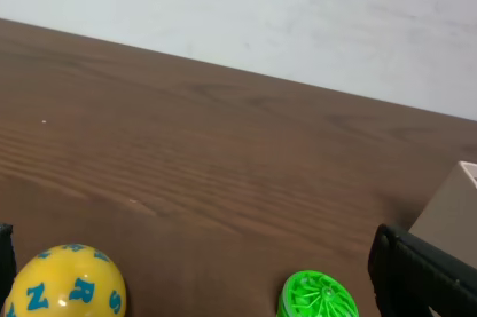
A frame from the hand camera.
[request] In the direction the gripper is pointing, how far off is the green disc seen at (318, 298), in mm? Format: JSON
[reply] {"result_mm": 96}
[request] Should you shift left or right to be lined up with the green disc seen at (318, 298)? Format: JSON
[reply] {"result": "right"}
